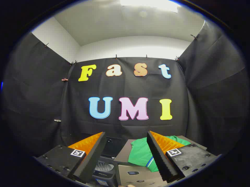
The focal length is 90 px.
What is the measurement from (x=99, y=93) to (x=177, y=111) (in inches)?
40.48

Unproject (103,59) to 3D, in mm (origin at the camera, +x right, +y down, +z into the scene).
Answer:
(-368, -655, 1306)

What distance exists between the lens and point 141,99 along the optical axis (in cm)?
101.7

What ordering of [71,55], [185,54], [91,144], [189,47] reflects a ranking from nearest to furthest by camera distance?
1. [91,144]
2. [189,47]
3. [185,54]
4. [71,55]

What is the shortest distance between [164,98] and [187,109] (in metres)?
0.368

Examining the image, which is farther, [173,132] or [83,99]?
[83,99]

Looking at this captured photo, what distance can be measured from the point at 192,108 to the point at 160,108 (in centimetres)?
44.4

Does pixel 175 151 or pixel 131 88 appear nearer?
pixel 175 151

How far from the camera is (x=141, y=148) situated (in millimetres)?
322

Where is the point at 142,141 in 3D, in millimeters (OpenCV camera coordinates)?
(94, 312, 397)

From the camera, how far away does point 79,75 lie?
1206 mm

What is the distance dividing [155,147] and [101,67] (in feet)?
4.411

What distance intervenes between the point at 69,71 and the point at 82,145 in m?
1.575

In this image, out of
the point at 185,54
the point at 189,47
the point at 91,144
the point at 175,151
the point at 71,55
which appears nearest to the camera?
the point at 175,151

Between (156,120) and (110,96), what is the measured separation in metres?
0.648

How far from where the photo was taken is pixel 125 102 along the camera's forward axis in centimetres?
101.3

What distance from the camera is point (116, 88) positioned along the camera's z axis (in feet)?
3.577

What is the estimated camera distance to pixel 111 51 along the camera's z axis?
4.993 feet

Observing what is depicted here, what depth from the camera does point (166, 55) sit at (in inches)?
52.14

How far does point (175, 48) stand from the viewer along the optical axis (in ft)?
4.645

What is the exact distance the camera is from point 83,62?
131.5 cm

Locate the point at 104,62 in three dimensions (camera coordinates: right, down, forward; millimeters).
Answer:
(-339, -590, 1281)
